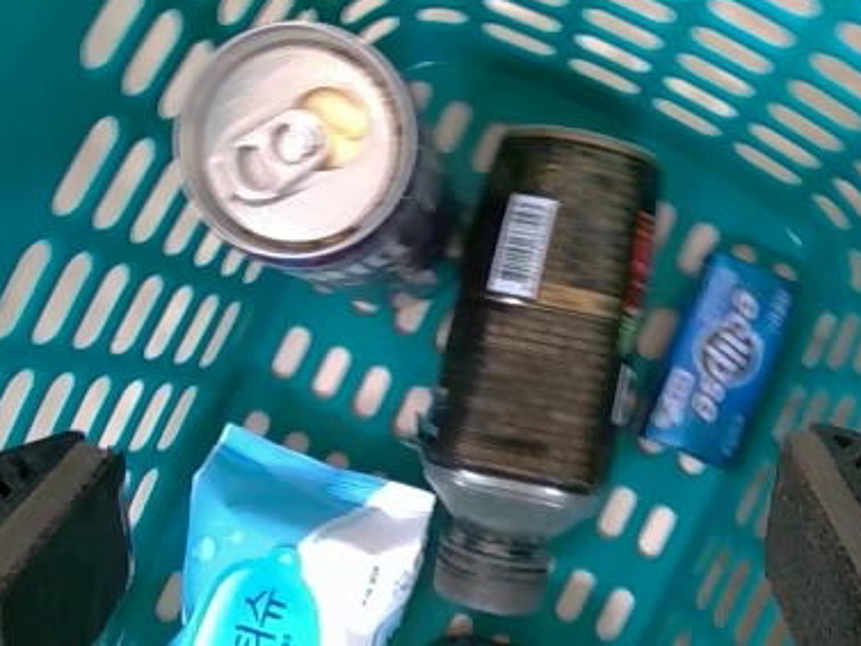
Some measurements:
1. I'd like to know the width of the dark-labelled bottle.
5.9 centimetres
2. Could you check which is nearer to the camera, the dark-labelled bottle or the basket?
The basket
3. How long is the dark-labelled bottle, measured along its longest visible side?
16.5 centimetres
